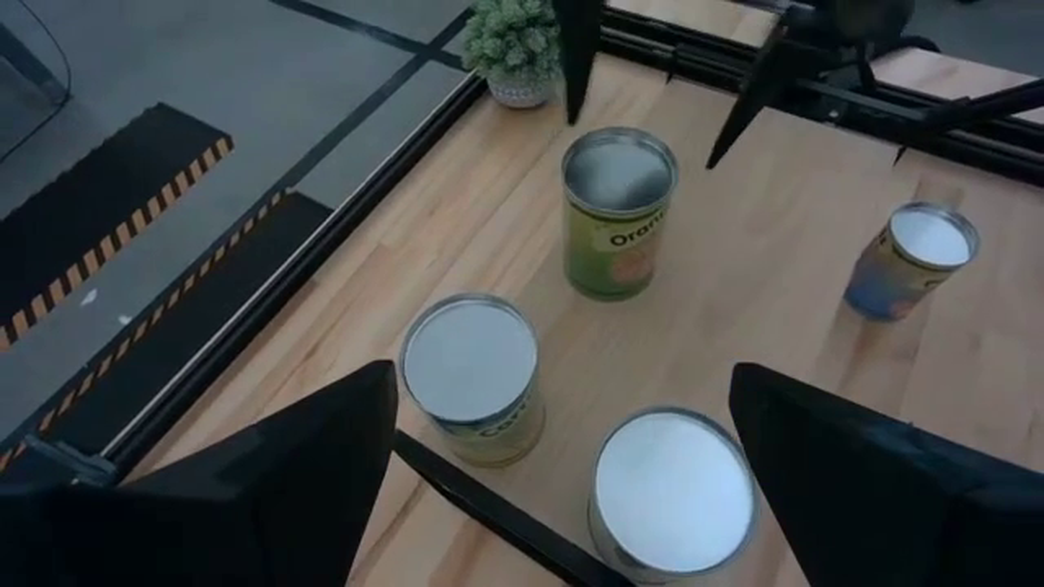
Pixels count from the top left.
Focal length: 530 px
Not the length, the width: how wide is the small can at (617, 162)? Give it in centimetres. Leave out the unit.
5.7

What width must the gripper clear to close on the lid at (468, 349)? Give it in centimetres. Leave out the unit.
6.5

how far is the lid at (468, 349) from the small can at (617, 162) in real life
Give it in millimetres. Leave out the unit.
138

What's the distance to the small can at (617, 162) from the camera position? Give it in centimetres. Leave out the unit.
30.3

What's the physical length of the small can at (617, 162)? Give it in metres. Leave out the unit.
0.114

